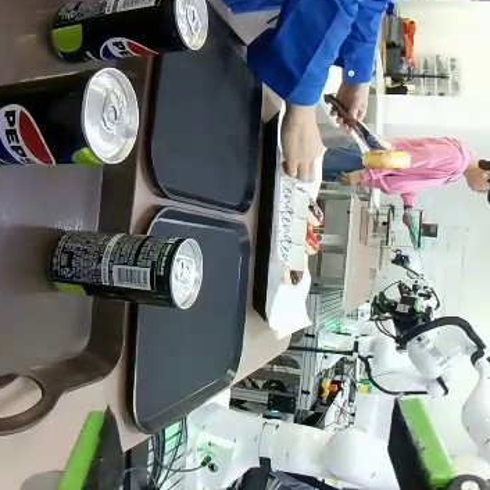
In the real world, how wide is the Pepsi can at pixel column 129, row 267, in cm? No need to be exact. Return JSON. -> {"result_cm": 5}
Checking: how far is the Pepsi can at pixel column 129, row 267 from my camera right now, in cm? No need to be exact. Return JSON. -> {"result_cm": 35}
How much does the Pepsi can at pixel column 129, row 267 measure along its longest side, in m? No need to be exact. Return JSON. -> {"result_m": 0.12}
